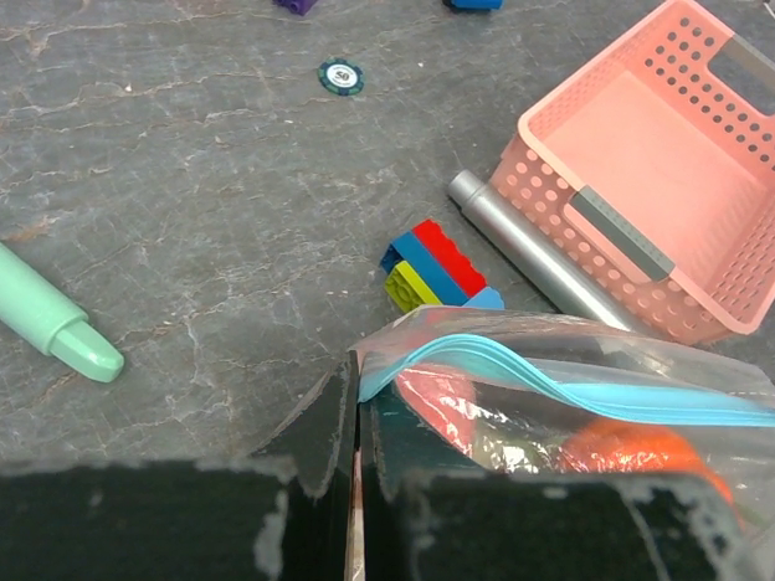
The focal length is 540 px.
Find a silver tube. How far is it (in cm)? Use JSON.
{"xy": [579, 297], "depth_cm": 38.9}
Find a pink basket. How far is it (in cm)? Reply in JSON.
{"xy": [673, 185], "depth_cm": 50.3}
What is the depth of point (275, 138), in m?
0.419
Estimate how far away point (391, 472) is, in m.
0.076
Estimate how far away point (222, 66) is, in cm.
43.7
